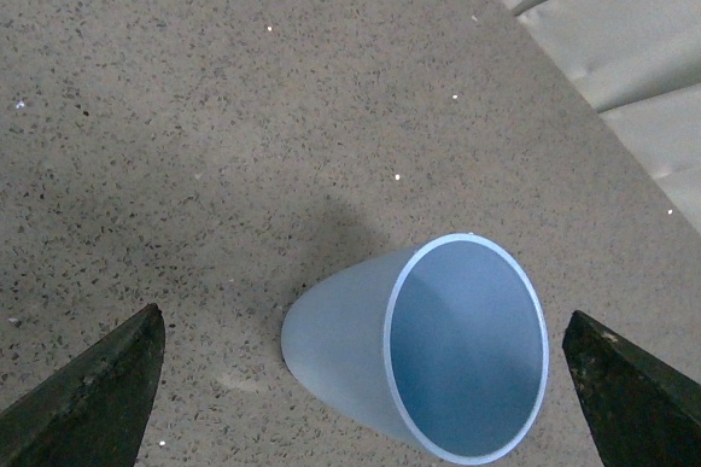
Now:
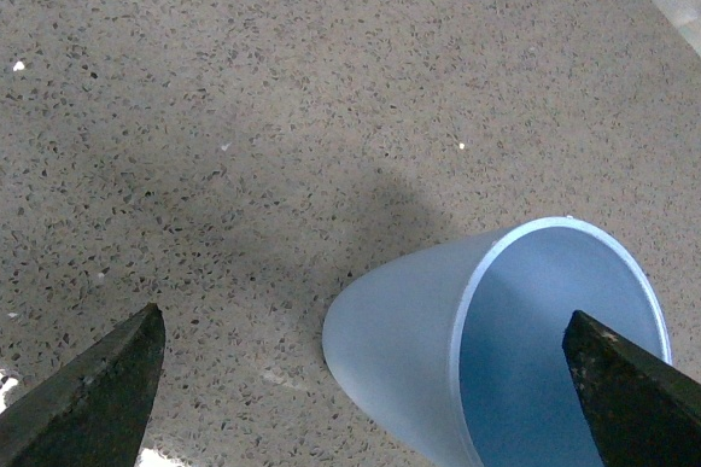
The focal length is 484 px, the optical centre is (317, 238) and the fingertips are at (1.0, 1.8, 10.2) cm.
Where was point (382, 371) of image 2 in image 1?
[331, 363]
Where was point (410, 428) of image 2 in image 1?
[356, 402]
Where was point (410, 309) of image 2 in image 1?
[354, 309]
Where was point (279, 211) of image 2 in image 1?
[244, 231]
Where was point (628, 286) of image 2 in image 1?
[516, 291]
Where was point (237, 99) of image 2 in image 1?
[208, 135]
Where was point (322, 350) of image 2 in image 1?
[281, 350]
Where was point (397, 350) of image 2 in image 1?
[342, 345]
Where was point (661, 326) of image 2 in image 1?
[544, 327]
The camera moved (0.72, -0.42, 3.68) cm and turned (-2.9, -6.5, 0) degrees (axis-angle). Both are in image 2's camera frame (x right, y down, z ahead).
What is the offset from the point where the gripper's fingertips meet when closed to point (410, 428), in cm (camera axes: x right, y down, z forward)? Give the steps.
Same point in image 1: (356, 402)
Lens distortion: small
Without the rotation = (356, 402) rotated by (2.9, 6.5, 0) degrees = (411, 377)
Parallax in y = 377 - 428 = -51 px
Pixels from centre = 377 - 238 = 139 px
Depth = (focal length * move down - pixels from centre * move ahead) / parallax = (484 * (-0.42) - 139 * 3.68) / (-51) = (-203.28 - 511.52) / (-51) = -714.8 / (-51) = 14.0 cm
Right of the camera = (x - centre x) * depth / focal length = (410 - 317) * 14.0 / 484 = 2.7 cm
Down from the camera = (y - centre y) * depth / focal length = (428 - 238) * 14.0 / 484 = 5.5 cm
Offset = (right, down, depth) - fingertips = (2.7, 5.5, 14.0) - (1.0, 1.8, 10.2) = (1.7, 3.7, 3.8) cm
Between the fingers? no
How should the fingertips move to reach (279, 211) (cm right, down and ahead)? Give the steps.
Same point in image 1: (244, 231)
Lens distortion: small
Without the rotation = (244, 231) rotated by (2.9, 6.5, 0) degrees = (299, 207)
Parallax in x = 299 - 279 = 20 px
Pixels from centre = 299 - 317 = -18 px
Depth = (focal length * move right - pixels from centre * move ahead) / parallax = (484 * 0.72 - (-18) * 3.68) / 20 = (348.48 - (-66.24)) / 20 = 414.72 / 20 = 20.7 cm
Right of the camera = (x - centre x) * depth / focal length = (279 - 317) * 20.7 / 484 = -1.6 cm
Down from the camera = (y - centre y) * depth / focal length = (211 - 238) * 20.7 / 484 = -1.2 cm
Offset = (right, down, depth) - fingertips = (-1.6, -1.2, 20.7) - (1.0, 1.8, 10.2) = (-2.6, -3.0, 10.5) cm
Between the fingers? no
